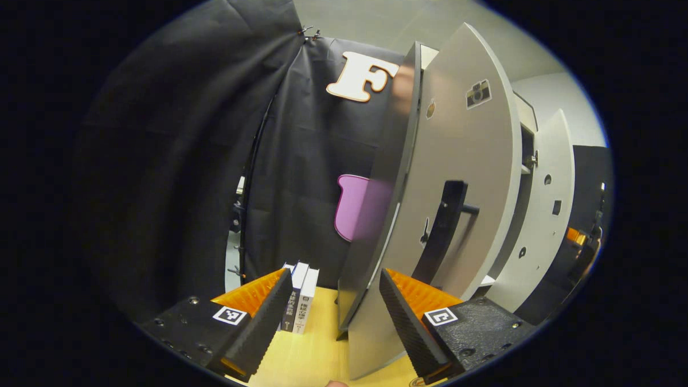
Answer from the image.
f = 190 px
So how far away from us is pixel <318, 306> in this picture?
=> 23.6 inches.
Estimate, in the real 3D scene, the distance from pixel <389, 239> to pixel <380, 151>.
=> 13.5 inches.
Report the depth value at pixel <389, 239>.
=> 13.5 inches.
